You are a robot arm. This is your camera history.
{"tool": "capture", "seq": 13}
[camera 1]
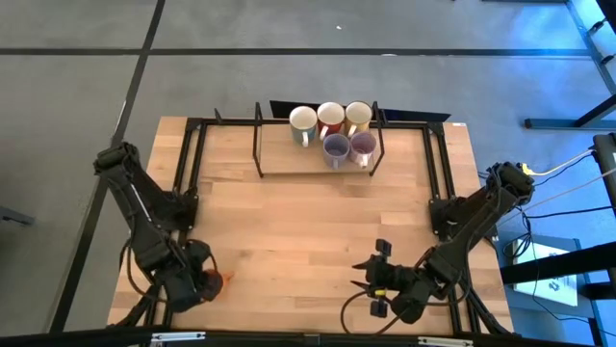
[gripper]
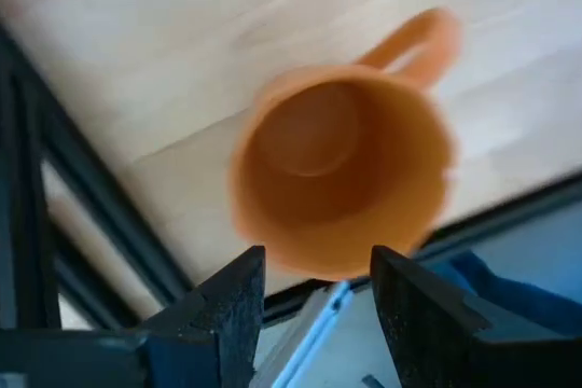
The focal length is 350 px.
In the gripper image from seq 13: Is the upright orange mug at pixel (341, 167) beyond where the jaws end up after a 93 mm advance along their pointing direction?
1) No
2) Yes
2

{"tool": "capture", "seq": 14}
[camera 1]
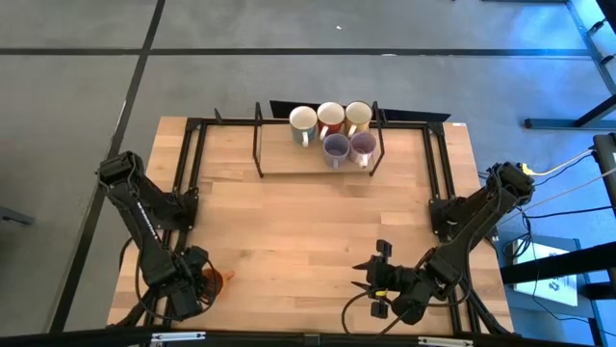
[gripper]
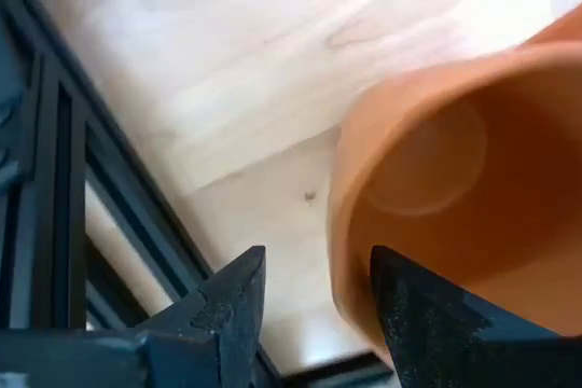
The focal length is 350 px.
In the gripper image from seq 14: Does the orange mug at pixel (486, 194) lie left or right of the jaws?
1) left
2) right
2

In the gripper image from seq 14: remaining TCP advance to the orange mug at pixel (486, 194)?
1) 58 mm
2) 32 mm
1

